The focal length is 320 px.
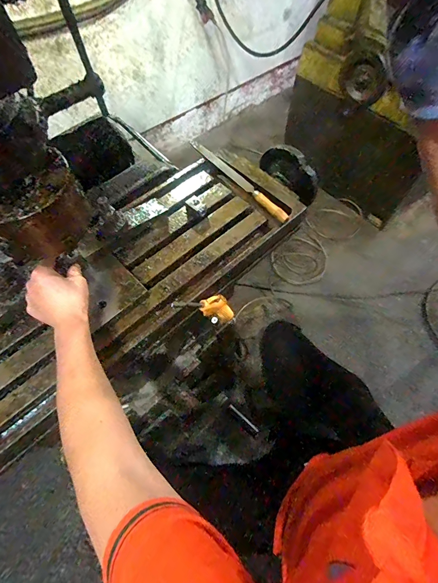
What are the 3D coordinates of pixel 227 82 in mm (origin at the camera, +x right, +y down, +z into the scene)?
(49, -1287, 1951)

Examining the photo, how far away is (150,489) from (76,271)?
319 mm

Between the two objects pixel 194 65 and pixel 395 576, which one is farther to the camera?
pixel 194 65

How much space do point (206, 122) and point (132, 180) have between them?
1699 mm

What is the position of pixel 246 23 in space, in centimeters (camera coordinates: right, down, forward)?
(16.1, -154.5, 182.9)

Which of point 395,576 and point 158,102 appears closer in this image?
point 395,576

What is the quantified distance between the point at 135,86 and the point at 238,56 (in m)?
0.711

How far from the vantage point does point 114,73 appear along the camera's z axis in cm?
148.6

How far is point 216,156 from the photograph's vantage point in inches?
26.00

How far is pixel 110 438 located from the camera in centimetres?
29.9

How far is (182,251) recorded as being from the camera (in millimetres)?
562

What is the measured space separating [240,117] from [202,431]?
2121mm

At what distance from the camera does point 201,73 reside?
180.0 cm

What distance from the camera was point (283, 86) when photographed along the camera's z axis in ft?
7.345

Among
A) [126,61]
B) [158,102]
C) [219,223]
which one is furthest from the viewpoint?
[158,102]

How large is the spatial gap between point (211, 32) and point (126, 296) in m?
1.797

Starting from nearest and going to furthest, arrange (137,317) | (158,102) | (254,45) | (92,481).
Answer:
(92,481) < (137,317) < (158,102) < (254,45)

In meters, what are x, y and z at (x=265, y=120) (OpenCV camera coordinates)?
(0.326, -1.189, 2.207)

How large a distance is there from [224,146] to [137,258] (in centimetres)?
195.8

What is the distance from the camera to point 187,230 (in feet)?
1.907

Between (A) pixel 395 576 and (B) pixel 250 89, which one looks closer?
(A) pixel 395 576

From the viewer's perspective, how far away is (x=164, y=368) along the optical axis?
622 millimetres

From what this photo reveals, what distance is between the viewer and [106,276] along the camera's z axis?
50.5cm
